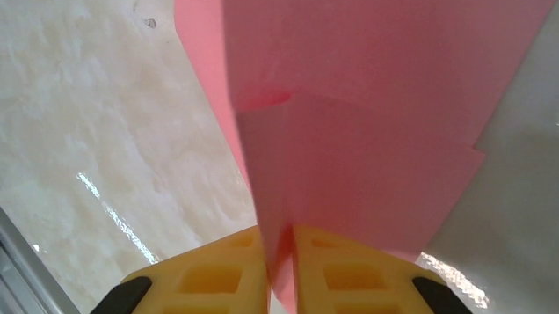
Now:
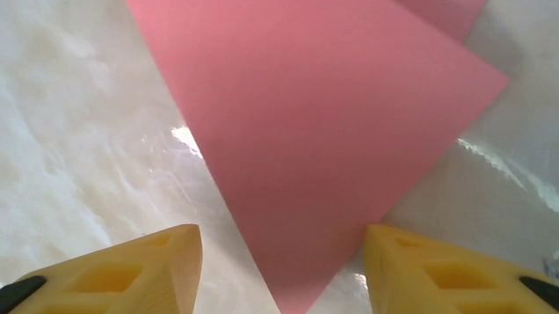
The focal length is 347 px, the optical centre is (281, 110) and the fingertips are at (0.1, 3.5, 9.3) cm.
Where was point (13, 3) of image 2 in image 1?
[123, 39]
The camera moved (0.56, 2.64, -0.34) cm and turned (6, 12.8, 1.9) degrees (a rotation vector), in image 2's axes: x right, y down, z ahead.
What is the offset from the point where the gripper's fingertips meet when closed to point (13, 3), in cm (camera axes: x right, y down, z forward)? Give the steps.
Match in image 1: (123, 39)
Lens distortion: small
Without the rotation = (123, 39) rotated by (-6, -12.8, -1.9) degrees = (19, 76)
Parallax in y = 76 - 3 = 73 px
Pixels from centre = 76 - 110 = -34 px
Depth = (focal length * move down - pixels from centre * move ahead) / parallax = (347 * 2.64 - (-34) * (-0.34)) / 73 = (916.08 - 11.56) / 73 = 904.52 / 73 = 12.4 cm
Right of the camera = (x - centre x) * depth / focal length = (13 - 281) * 12.4 / 347 = -9.6 cm
Down from the camera = (y - centre y) * depth / focal length = (3 - 110) * 12.4 / 347 = -3.8 cm
Offset = (right, down, depth) - fingertips = (-9.6, -3.8, 12.4) - (0.1, 3.5, 9.3) = (-9.7, -7.3, 3.1) cm
If I closed now, would that point be between the fingertips? no
